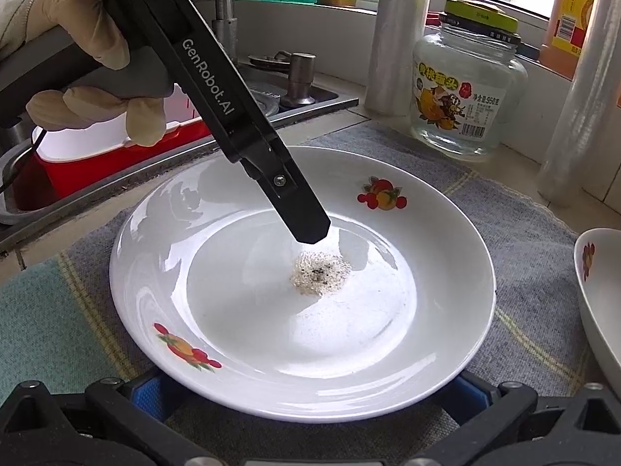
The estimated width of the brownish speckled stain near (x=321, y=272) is 1.0 inches.
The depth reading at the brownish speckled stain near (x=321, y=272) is 6.9 inches.
